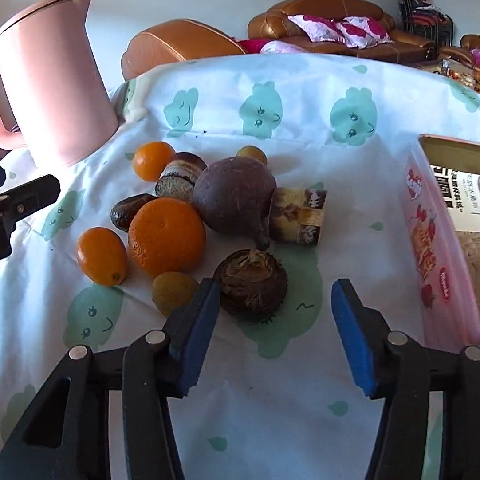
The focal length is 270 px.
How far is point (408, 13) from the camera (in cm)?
271.1
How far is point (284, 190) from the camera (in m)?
0.157
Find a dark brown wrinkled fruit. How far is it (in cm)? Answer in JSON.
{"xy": [252, 280], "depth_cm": 12.9}
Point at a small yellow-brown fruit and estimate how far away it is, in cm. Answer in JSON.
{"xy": [173, 288], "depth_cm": 12.6}
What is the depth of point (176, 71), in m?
0.291
